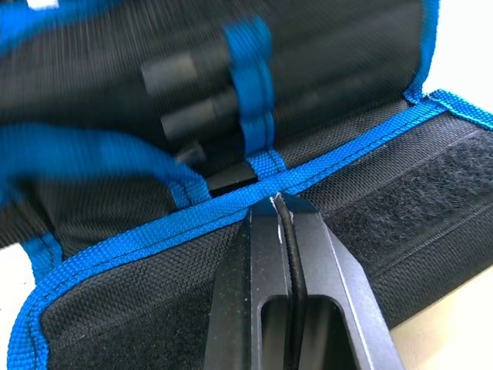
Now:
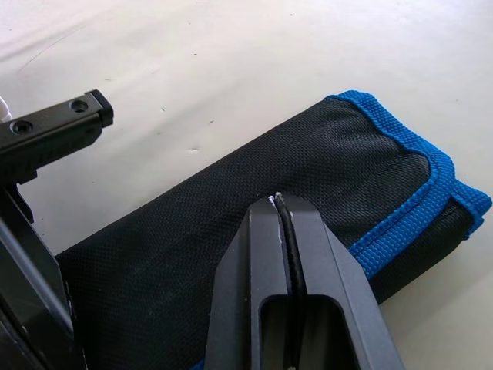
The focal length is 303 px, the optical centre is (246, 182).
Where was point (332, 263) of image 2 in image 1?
on the gripper
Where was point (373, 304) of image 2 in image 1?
on the gripper
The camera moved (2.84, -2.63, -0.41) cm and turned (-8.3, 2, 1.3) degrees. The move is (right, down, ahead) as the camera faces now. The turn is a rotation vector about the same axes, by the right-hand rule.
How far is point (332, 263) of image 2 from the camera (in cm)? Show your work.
Match in image 1: it moves with the camera, so can't triangulate
Estimated depth ≈ 6.4 cm
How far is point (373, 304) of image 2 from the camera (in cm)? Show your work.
Match in image 1: it moves with the camera, so can't triangulate
Estimated depth ≈ 5.8 cm
